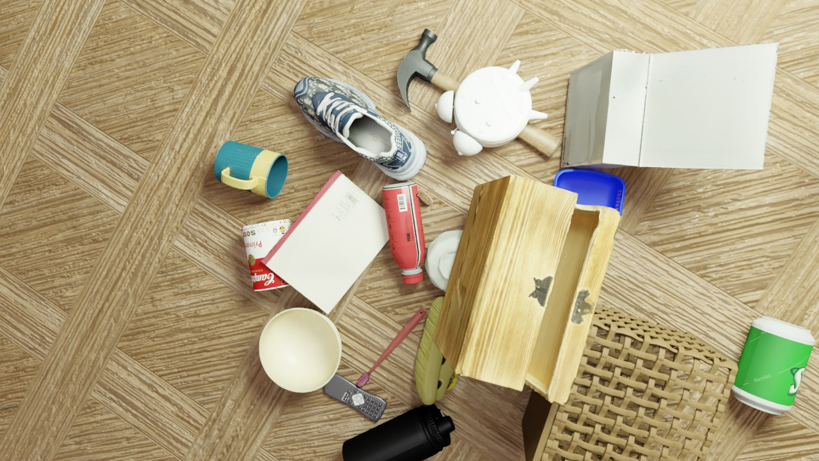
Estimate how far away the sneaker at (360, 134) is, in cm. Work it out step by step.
Edge pixels: (296, 84), (424, 165)
True size across the line of sight ≈ 25.8 cm
Apparent size = √((424 - 296)² + (165 - 84)²) = 151 px
Focal length ≈ 590 px
Distance from the camera = focal length × true size / apparent size = 590 × 25.8 / 151 = 100.8 cm
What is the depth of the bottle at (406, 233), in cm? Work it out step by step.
Edge pixels: (398, 182), (414, 284)
True size across the line of sight ≈ 18.0 cm
Apparent size = √((414 - 398)² + (284 - 182)²) = 103 px
Distance from the camera = focal length × true size / apparent size = 590 × 18.0 / 103 = 103.1 cm
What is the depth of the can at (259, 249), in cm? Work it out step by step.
Edge pixels: (266, 221), (266, 290)
True size across the line of sight ≈ 12.5 cm
Apparent size = 290 - 221 = 69 px
Distance from the camera = focal length × true size / apparent size = 590 × 12.5 / 69 = 106.9 cm
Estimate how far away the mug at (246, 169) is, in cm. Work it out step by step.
Edge pixels: (215, 158), (285, 179)
True size across the line of sight ≈ 13.1 cm
Apparent size = √((285 - 215)² + (179 - 158)²) = 73 px
Distance from the camera = focal length × true size / apparent size = 590 × 13.1 / 73 = 105.9 cm
